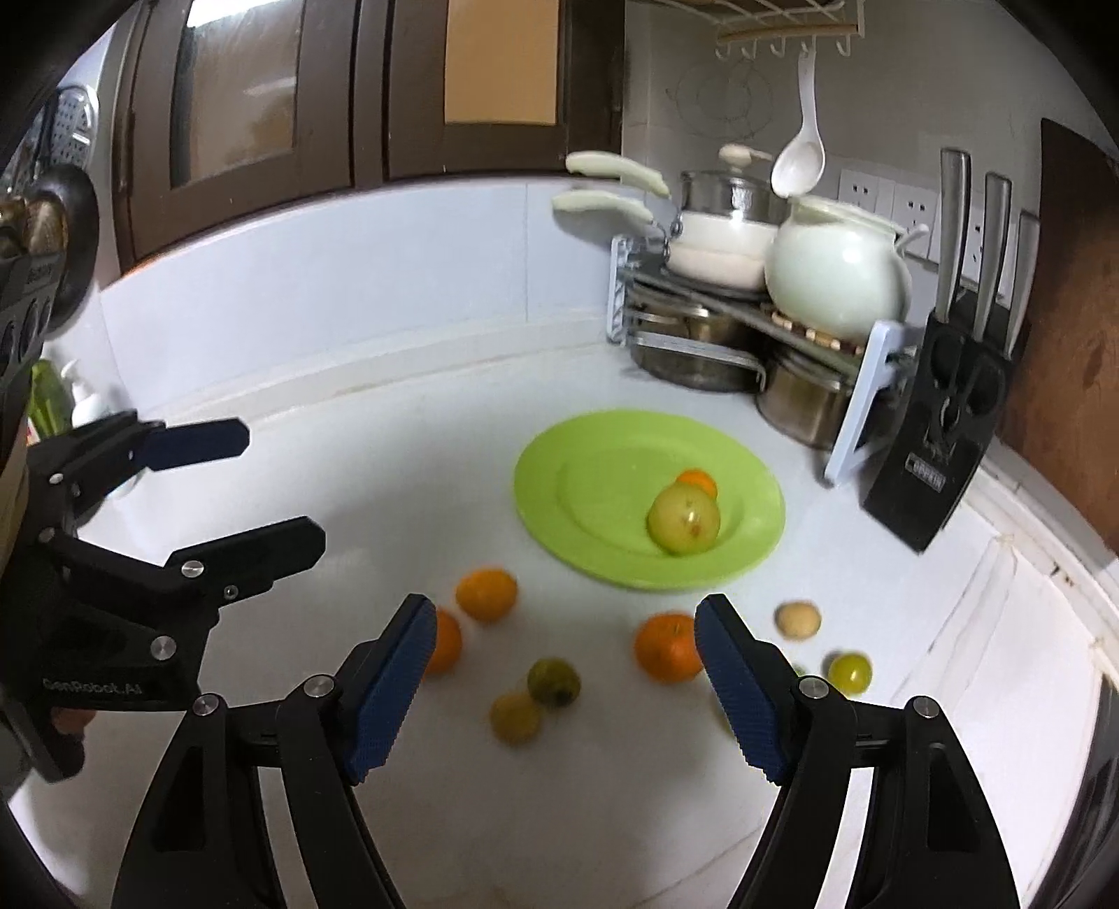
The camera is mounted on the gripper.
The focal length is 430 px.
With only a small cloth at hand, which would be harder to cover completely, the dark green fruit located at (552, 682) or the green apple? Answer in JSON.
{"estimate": "the green apple"}
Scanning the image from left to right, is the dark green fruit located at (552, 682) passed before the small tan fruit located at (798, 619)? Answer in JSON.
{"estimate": "yes"}
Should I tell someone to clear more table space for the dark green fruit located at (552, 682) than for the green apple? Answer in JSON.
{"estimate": "no"}
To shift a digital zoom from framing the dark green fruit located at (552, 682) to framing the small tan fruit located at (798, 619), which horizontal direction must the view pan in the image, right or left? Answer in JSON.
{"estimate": "right"}
